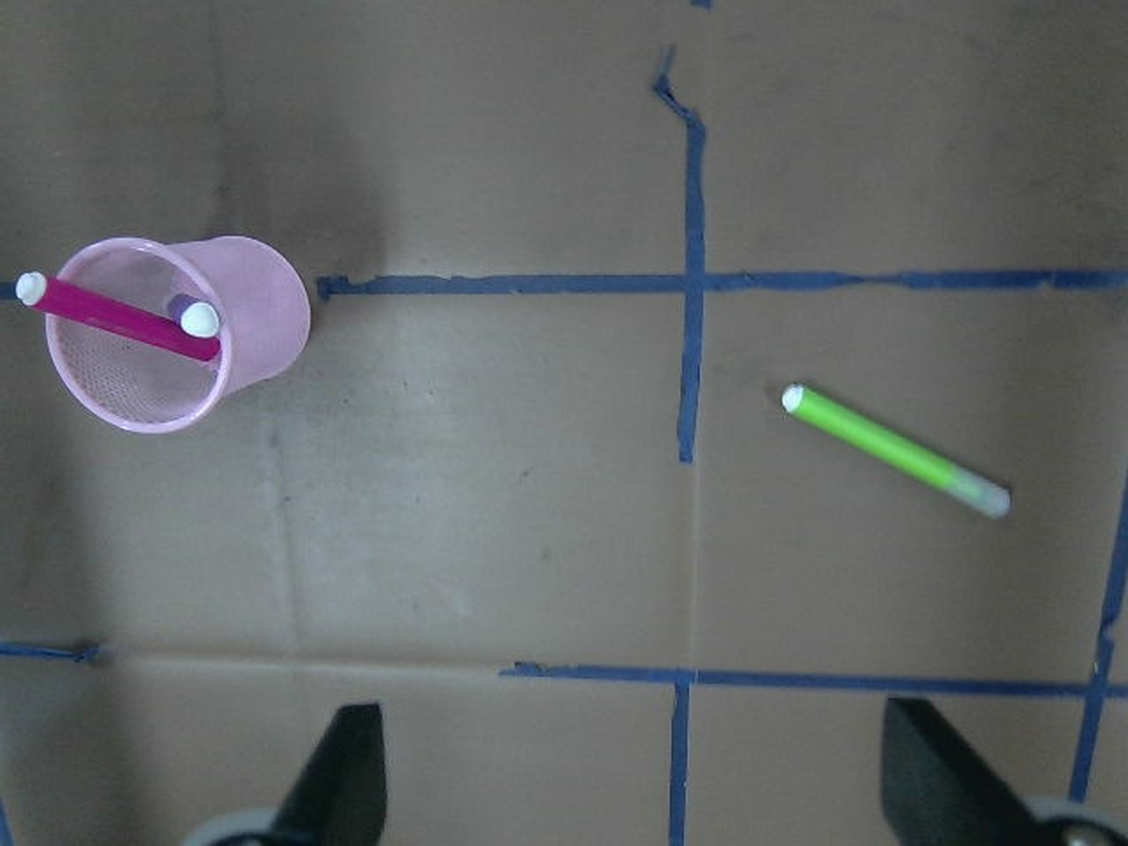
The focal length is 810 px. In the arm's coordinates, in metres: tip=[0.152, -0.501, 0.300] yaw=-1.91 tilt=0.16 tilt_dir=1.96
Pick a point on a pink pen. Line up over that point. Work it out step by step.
Pink pen: pixel (57, 298)
Spot straight below the gripper: (655, 419)
Gap right in the image: about -0.257 m
Gap up in the image: about 0.077 m
Image right, in the arm's axes = (cos(yaw), sin(yaw)) = (cos(-1.91), sin(-1.91)) = (-0.333, -0.943)
Image up, in the arm's axes = (-sin(yaw), cos(yaw)) = (0.943, -0.333)
Move = gap right * image right + gap up * image up = -0.257 * (-0.333, -0.943) + 0.077 * (0.943, -0.333) = (0.158, 0.217) m
New position = tip + move = (0.152, -0.501) + (0.158, 0.217) = (0.310, -0.284) m
Length of the move = sqrt(0.158^2 + 0.217^2) = 0.268 m
Lined up to begin with (within 0.02 m)? 0.268 >= 0.02, so no
